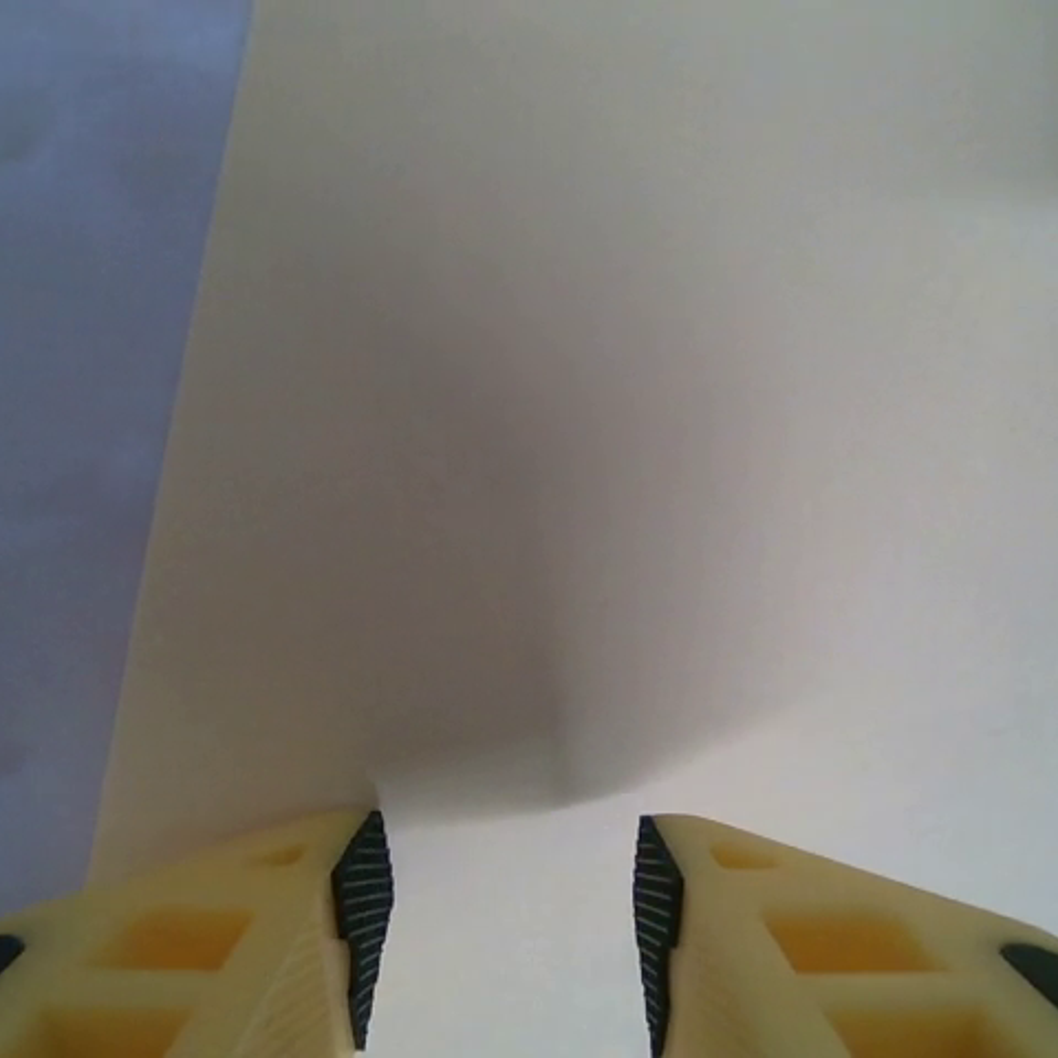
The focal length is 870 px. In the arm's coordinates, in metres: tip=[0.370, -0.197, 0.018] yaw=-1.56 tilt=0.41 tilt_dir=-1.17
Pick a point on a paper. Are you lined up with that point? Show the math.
Paper: at (691, 397)
Spot straight below the gripper: (495, 831)
Offset right in the picture ≈ 0.021 m
Offset up in the picture ≈ 0.048 m
Picture right, in the arm's axes = (cos(yaw), sin(yaw)) = (cos(-1.56), sin(-1.56)) = (0.011, -1.000)
Picture up, in the arm's axes = (-sin(yaw), cos(yaw)) = (1.000, 0.011)
Move = offset right × picture right + offset up × picture up = 0.021 × (0.011, -1.000) + 0.048 × (1.000, 0.011) = (0.048, -0.020) m
Goal = tip + move = (0.370, -0.197) + (0.048, -0.020) = (0.418, -0.217) m
Length of the move = √(0.048² + (-0.020)²) = 0.052 m
Lined up (within 0.02 m)? 0.052 ≥ 0.02, so no
